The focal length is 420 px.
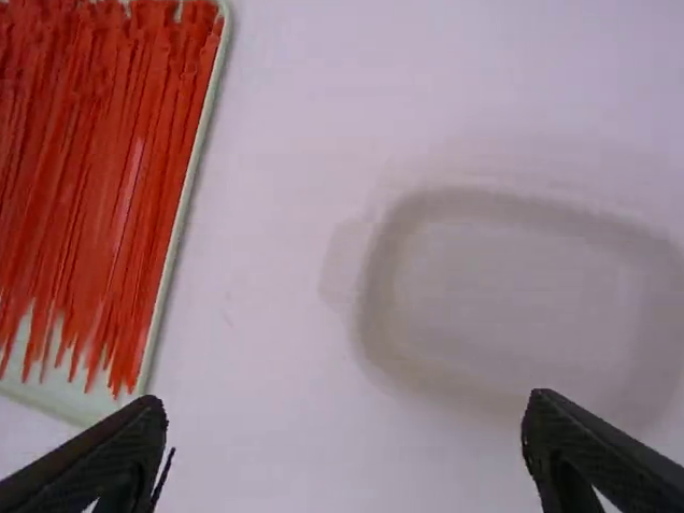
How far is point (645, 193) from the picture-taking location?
0.880 feet

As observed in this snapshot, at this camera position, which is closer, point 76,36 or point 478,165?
point 478,165

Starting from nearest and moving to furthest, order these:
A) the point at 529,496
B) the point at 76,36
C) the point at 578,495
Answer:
the point at 578,495 → the point at 529,496 → the point at 76,36

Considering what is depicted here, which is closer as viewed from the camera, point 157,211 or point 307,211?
point 307,211

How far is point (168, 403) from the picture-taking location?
33.6cm

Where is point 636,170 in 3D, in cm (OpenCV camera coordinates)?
(19.1, -5.6, 27.1)

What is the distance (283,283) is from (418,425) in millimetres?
141

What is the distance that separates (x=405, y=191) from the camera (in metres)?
0.30

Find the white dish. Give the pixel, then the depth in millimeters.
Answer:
(514, 299), 280 millimeters

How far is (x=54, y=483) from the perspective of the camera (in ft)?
0.20

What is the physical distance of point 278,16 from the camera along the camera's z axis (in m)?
0.34

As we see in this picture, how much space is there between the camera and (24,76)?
38.7 cm

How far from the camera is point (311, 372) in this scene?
31.1 cm

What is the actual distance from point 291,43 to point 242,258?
0.17 m

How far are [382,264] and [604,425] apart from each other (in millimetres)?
233

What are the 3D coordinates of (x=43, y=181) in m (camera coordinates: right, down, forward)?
(-0.268, -0.067, 0.376)

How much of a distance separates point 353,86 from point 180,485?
339 millimetres

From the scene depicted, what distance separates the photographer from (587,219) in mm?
273
